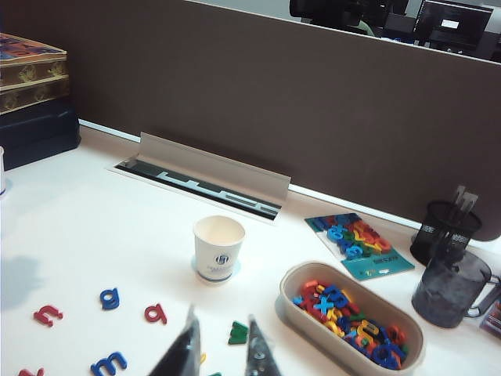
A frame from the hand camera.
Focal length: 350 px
### What about the cup seen at (220, 235), within 1 meter of the jaw tips? Write 1 for yes and 0 for no.
1

